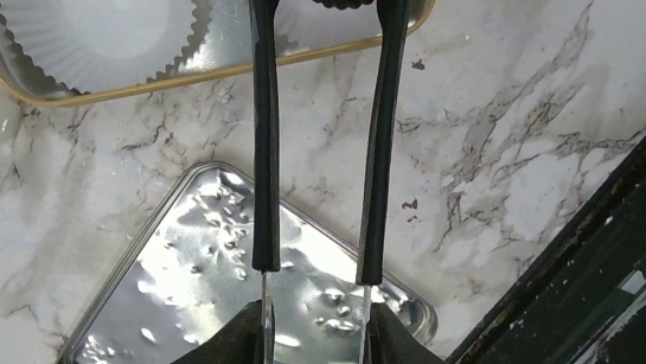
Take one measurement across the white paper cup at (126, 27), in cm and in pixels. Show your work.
True size ≈ 7.8 cm
Edges: (7, 27), (193, 27)
Apparent size = 193 − 7 = 186 px
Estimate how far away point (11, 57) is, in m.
0.195
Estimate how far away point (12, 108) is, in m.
0.233
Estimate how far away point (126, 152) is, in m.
0.252
